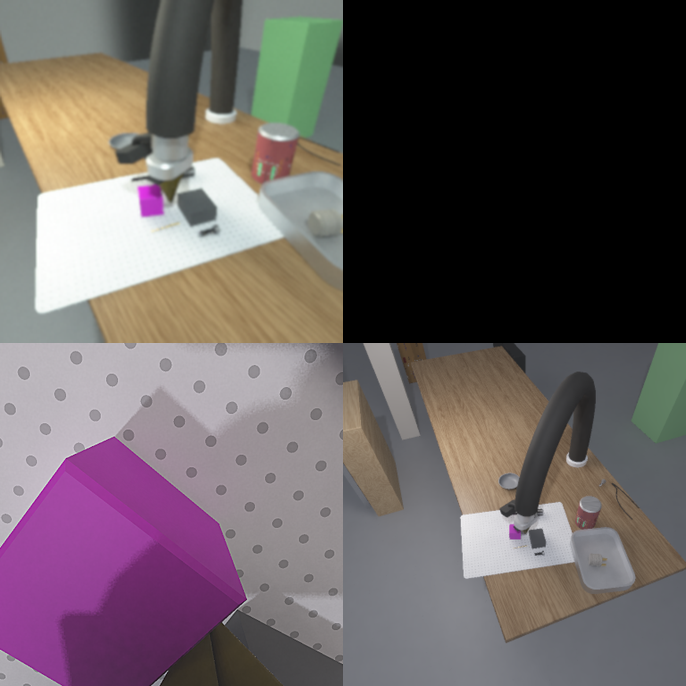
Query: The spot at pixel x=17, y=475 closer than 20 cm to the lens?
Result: yes
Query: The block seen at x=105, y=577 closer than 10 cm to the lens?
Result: yes
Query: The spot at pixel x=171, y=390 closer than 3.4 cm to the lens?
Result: no
